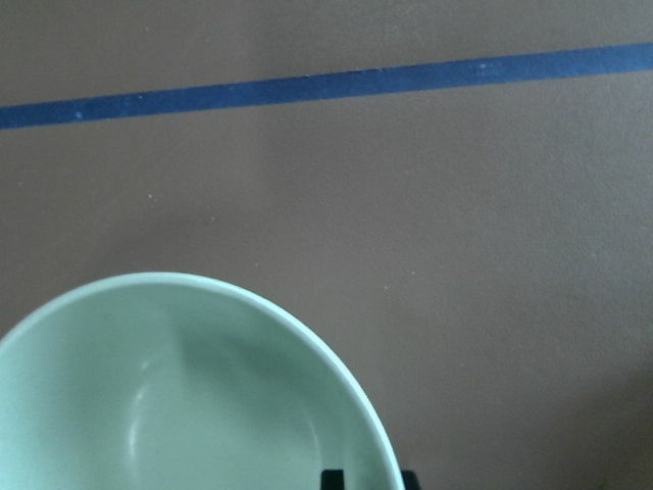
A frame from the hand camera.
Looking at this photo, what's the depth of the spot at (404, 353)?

172 mm.

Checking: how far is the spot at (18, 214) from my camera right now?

196 mm.

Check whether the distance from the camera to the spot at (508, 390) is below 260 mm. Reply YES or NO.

YES.

